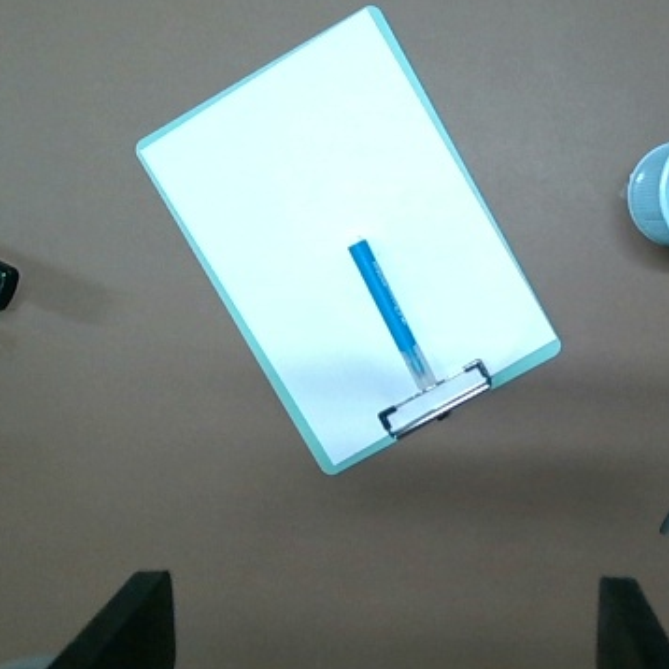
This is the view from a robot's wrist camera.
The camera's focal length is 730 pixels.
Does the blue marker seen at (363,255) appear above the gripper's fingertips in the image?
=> yes
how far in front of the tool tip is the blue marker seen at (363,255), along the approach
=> about 16.2 inches
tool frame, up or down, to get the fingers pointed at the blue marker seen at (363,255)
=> up
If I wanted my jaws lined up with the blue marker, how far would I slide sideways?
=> left: 1.8 inches
